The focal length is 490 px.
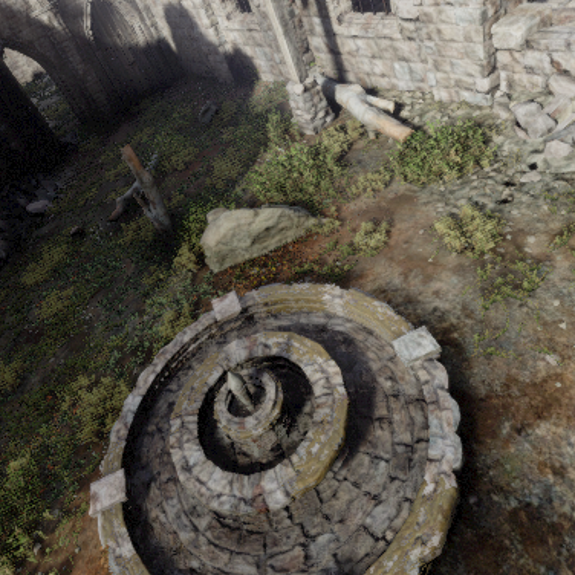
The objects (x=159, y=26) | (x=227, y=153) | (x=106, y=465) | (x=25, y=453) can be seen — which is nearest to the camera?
(x=106, y=465)

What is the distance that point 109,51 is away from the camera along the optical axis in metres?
18.4

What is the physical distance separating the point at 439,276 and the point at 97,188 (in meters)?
11.3

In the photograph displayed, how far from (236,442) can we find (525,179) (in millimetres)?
5608

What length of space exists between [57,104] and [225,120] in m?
16.3

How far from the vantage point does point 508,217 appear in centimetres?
714

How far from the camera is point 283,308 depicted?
277 inches

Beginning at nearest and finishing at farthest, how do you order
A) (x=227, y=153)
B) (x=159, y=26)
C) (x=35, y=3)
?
1. (x=227, y=153)
2. (x=35, y=3)
3. (x=159, y=26)

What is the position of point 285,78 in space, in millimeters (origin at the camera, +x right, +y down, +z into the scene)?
(-86, -6216, 13779)

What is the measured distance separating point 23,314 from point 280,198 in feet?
20.7

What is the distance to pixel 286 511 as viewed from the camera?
524 centimetres

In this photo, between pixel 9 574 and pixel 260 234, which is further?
pixel 260 234

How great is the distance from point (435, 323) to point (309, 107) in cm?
646

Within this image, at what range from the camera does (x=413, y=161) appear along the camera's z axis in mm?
8359

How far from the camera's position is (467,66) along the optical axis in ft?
29.3

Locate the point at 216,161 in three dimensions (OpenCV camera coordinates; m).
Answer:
(-1.84, -3.26, 12.01)

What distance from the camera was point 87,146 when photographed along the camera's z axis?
693 inches

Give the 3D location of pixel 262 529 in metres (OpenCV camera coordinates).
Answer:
(-0.28, 2.32, 5.19)

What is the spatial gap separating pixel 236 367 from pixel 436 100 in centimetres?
730

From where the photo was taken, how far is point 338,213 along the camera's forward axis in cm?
861

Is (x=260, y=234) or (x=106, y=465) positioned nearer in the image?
(x=106, y=465)

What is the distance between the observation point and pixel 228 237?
8.31 m

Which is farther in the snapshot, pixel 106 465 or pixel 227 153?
pixel 227 153
